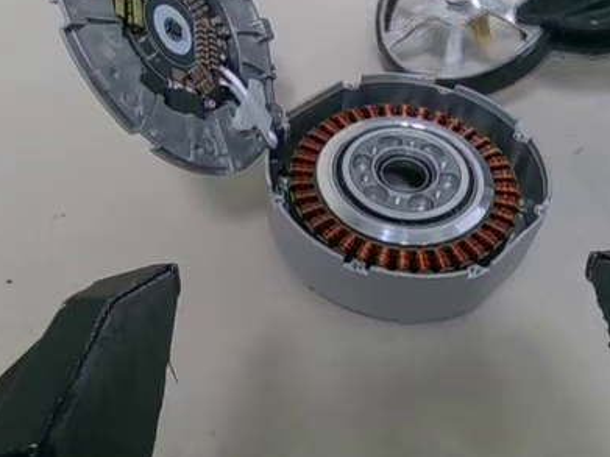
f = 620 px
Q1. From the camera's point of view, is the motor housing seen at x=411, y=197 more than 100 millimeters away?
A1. yes

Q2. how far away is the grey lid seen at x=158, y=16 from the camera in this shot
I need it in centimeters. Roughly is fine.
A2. 17

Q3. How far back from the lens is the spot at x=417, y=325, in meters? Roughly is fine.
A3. 0.19

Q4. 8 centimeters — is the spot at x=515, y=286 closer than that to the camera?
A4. no

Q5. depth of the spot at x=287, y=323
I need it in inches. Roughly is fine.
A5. 7

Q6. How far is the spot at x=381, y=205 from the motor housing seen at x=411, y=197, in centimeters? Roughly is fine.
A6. 1

